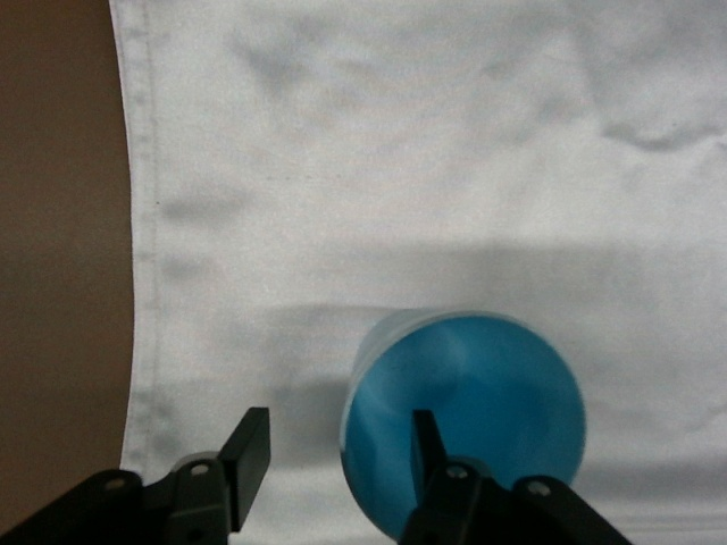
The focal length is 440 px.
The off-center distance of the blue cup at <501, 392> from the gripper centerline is 65 mm right.
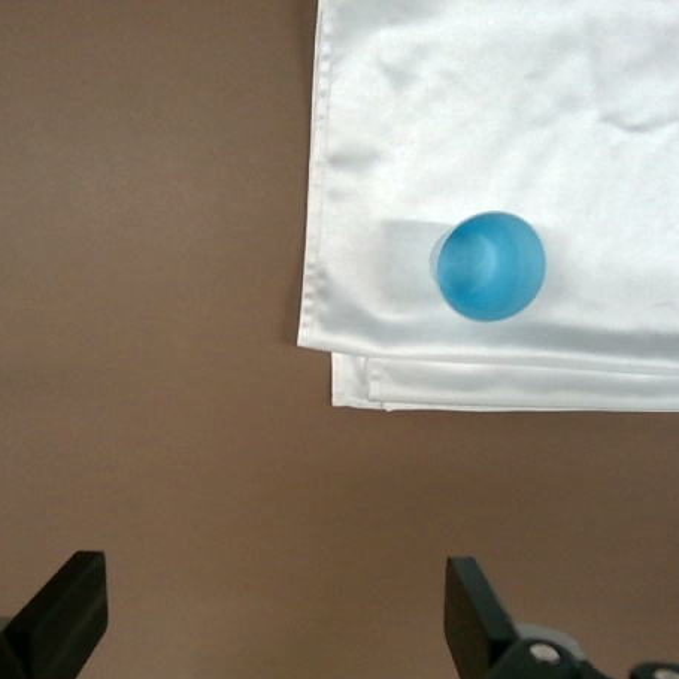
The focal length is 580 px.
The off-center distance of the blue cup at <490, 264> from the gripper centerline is 151 mm right.
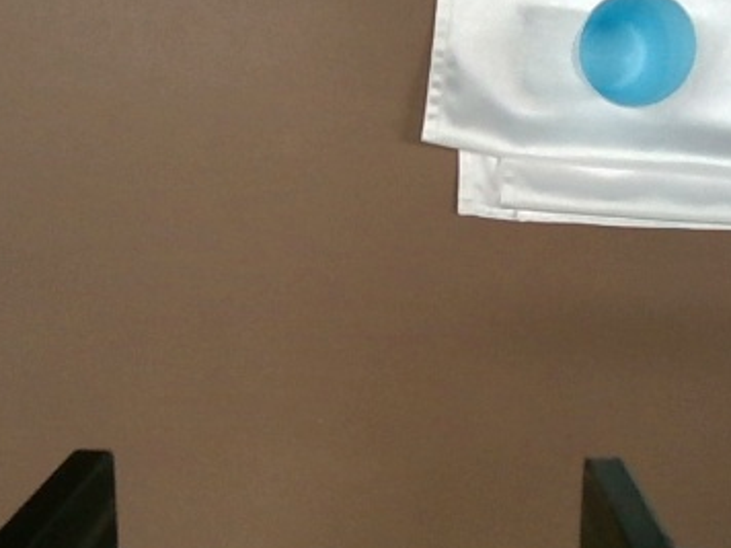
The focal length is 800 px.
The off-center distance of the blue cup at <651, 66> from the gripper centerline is 175 mm right.
